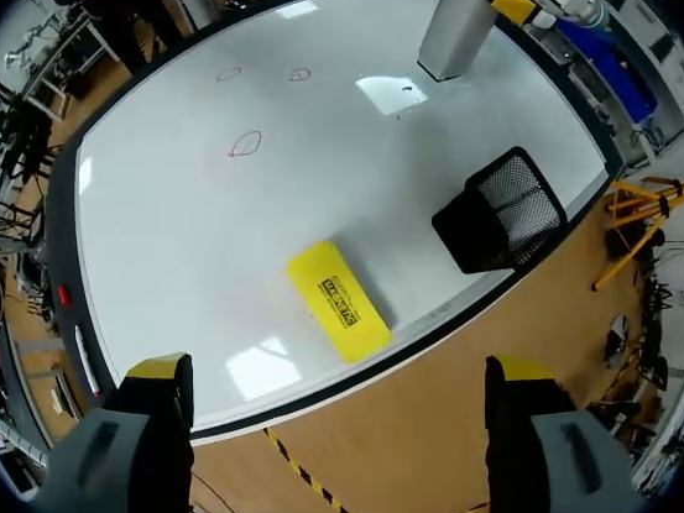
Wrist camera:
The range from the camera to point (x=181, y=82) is 295 mm.
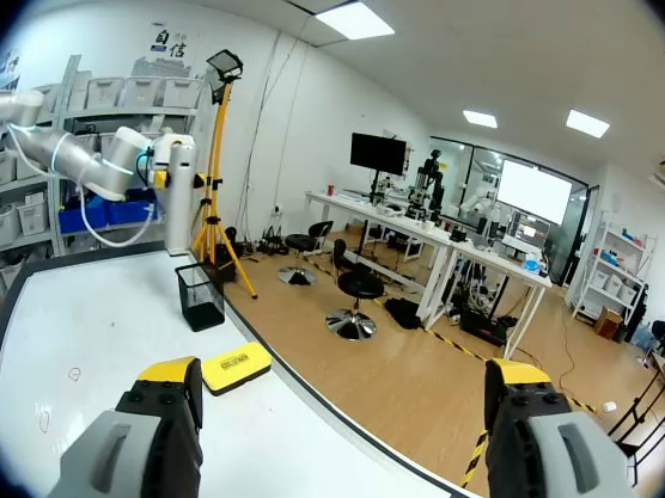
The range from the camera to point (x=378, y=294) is 1544 mm.
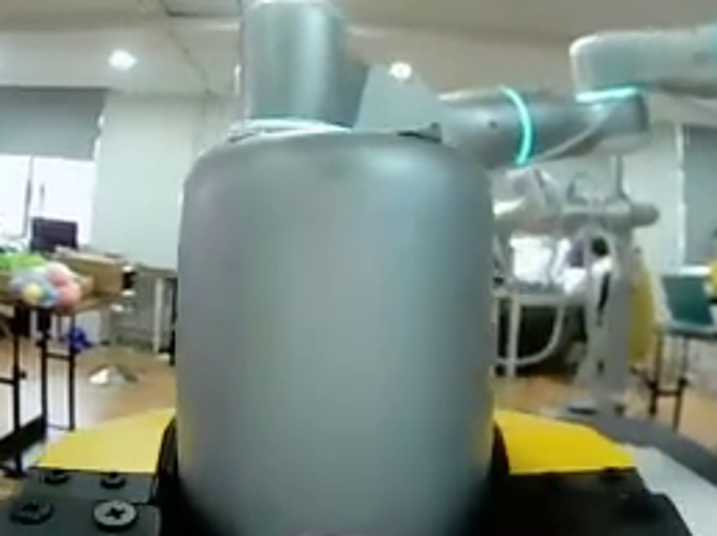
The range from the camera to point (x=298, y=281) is 75 mm.
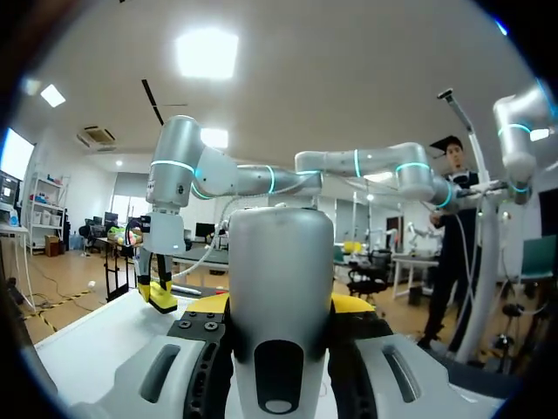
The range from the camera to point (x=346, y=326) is 66 mm.
